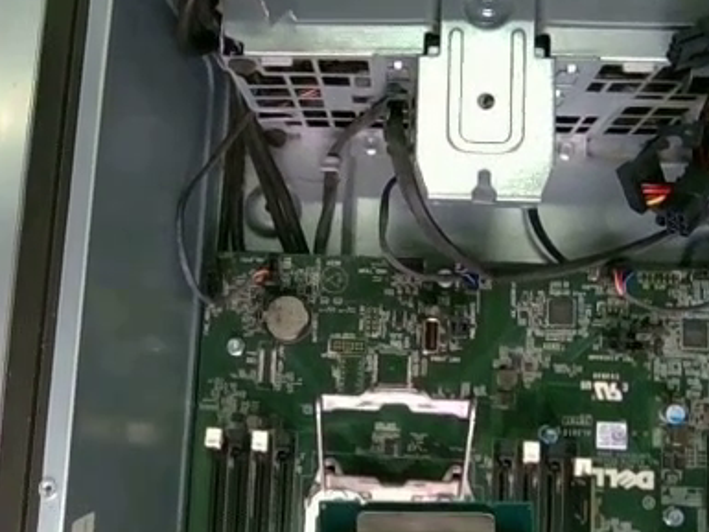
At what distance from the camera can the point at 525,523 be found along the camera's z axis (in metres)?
0.158

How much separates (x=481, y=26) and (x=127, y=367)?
6.78 inches

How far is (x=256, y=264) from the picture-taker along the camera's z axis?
0.337m

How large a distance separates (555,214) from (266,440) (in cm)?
16.9

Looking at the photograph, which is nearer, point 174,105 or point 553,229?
point 174,105

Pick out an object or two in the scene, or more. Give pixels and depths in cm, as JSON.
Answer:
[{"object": "cpu cover", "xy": [396, 435], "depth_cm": 32.4}]

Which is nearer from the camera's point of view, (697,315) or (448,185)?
(448,185)

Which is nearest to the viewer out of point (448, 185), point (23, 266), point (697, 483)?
point (23, 266)

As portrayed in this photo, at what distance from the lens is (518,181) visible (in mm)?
254

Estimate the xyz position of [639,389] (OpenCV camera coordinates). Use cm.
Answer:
(12.5, 5.4, 32.1)

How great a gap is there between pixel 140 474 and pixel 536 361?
0.174m

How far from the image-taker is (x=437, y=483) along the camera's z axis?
0.316m

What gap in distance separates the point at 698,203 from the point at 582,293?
0.301 ft

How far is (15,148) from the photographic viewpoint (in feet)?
1.239

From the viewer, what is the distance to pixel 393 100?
0.934 ft

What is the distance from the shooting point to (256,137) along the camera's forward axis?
348mm

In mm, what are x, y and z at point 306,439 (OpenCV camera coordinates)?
(-22, 78, 326)

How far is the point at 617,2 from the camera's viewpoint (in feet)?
0.852
